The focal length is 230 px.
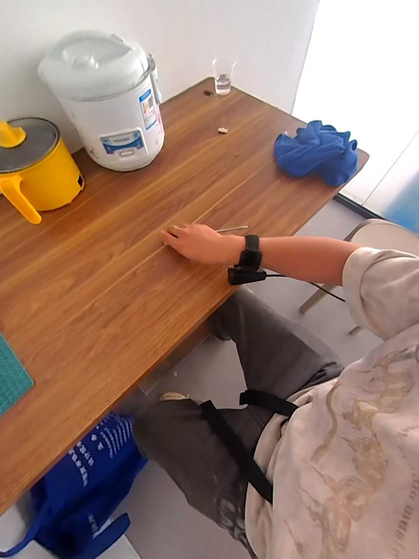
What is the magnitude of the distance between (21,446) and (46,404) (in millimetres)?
64

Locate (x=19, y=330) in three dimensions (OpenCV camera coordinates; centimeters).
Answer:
(-36.3, 9.7, 44.8)

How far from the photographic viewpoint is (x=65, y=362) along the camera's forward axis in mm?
421

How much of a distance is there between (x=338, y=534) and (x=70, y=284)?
53.2cm

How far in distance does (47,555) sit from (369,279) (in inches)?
38.11

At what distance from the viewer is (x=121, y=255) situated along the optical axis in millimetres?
511

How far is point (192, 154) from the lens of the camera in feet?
2.146

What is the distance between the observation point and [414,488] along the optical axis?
18.2 centimetres

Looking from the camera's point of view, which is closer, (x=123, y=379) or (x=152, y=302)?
(x=123, y=379)

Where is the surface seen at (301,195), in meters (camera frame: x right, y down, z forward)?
(0.221, -0.200, 0.561)

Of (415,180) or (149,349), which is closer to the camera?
(149,349)

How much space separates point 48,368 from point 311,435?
0.447 metres

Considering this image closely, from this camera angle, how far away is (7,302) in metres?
0.469

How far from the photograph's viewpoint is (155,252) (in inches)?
20.04

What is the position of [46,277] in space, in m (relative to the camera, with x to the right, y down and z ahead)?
(-0.339, -0.004, 0.490)

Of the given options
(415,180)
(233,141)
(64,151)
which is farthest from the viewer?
(415,180)

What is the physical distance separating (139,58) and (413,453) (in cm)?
73.7

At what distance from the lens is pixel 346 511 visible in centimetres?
20.8

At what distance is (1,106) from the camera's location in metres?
0.527

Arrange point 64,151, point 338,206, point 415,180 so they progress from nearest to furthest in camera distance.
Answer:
point 64,151, point 415,180, point 338,206

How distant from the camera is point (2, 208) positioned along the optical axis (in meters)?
0.582

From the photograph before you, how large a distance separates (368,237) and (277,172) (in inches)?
20.92

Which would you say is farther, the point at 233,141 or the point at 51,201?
the point at 233,141
